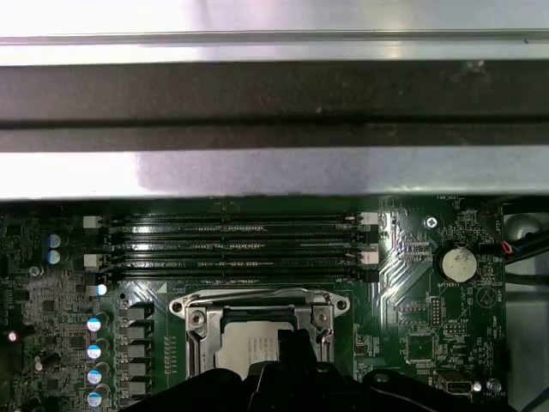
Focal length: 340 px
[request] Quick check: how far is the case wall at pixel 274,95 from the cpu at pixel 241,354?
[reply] 0.171 m
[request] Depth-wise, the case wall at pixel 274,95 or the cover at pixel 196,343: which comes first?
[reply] the case wall
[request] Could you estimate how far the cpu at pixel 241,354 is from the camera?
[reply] 0.186 m
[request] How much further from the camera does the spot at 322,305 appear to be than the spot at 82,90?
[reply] 0.144 m
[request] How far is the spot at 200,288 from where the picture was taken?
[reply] 0.194 m
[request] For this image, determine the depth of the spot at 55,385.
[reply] 0.192 m
